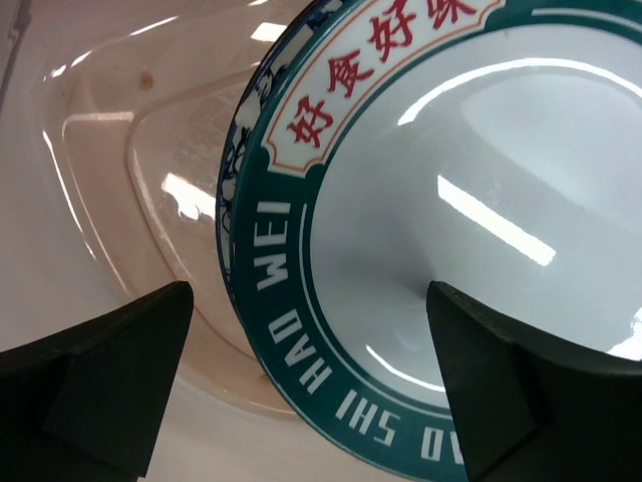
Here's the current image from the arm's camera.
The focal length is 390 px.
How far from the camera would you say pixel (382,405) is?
Approx. 16.5 cm.

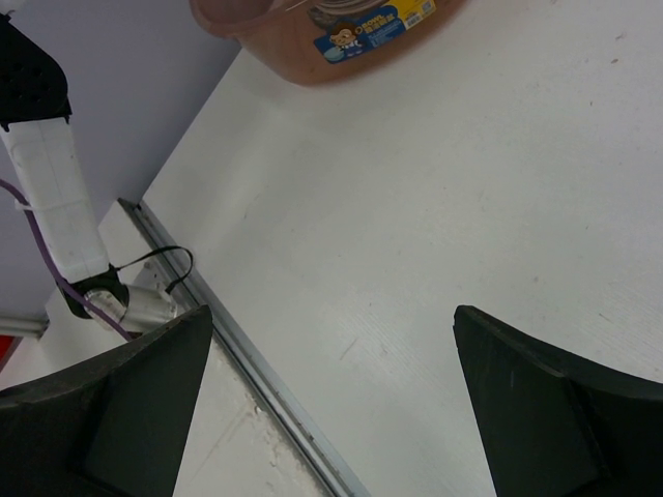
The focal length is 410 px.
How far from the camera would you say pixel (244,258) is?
Approx. 57.9 cm.

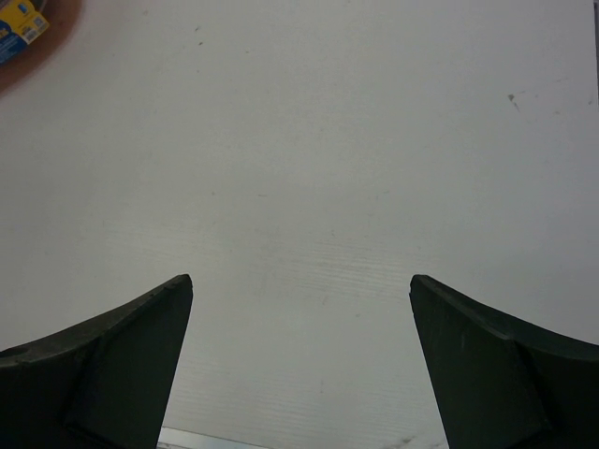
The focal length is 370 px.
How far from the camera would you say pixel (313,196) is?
Approx. 44.4 cm.

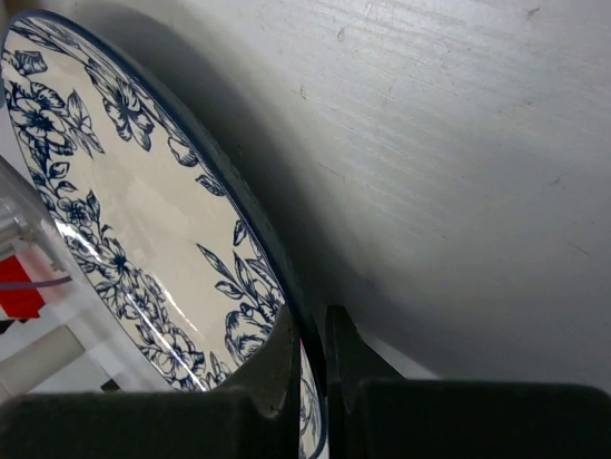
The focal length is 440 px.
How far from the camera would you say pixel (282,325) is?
Approx. 11.7 cm.

